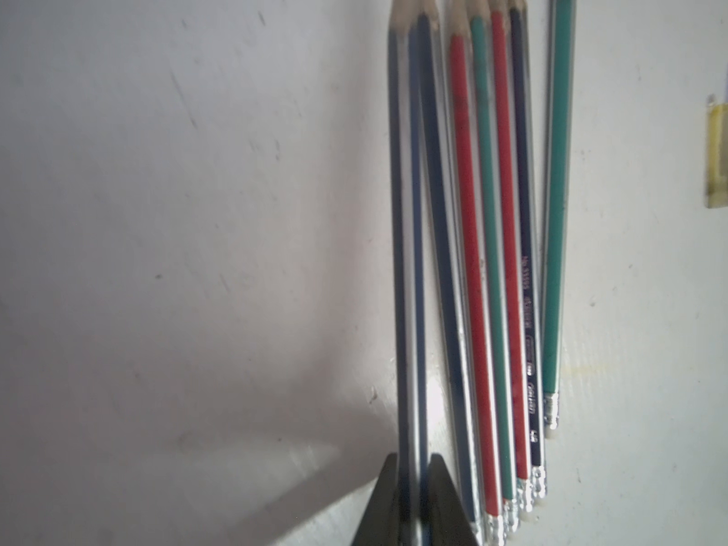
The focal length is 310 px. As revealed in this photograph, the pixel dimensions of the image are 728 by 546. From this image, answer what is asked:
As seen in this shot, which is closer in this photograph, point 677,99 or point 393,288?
point 393,288

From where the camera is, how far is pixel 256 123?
8.1cm

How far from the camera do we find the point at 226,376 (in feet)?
0.271

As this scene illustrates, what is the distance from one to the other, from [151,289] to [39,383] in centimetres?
2.7

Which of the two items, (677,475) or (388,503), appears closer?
(388,503)

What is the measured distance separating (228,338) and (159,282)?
0.76 inches

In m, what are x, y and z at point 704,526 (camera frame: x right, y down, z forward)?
(0.257, 0.180, 0.189)

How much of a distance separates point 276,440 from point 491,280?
0.277 feet

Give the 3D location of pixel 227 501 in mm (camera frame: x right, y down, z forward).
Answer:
(-37, 58, 84)

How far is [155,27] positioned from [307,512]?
0.397ft

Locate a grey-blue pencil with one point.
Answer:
[404, 236]

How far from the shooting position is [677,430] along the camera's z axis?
16.2 centimetres

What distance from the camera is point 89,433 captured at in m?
0.075

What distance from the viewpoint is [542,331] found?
118 mm

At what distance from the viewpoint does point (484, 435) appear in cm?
10.8

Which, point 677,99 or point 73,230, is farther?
point 677,99

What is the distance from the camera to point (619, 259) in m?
0.131

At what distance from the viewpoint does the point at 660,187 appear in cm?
13.7
